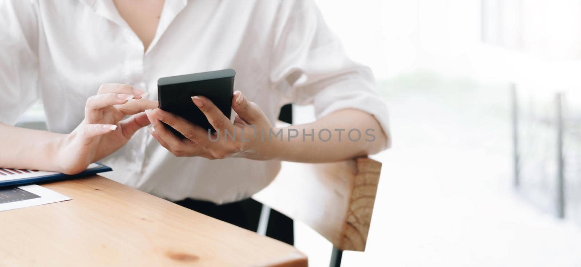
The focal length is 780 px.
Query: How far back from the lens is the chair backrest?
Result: 1.13 m
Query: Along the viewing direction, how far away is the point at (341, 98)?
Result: 1.30 m
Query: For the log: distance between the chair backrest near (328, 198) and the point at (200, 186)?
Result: 0.30 m
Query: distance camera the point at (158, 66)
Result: 1.30 m
